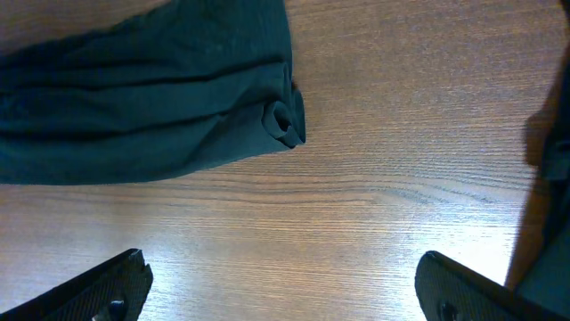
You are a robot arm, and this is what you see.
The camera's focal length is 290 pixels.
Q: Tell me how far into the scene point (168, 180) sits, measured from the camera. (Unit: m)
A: Close to 0.309 metres.
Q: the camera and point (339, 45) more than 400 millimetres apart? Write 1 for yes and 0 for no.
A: 0
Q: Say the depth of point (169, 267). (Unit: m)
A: I'd estimate 0.327 metres.
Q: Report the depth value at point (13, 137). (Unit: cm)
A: I'd estimate 33.3 centimetres.
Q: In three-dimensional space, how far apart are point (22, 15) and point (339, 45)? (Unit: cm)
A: Close to 34.6 centimetres.
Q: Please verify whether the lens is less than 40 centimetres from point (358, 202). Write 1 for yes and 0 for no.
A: 1
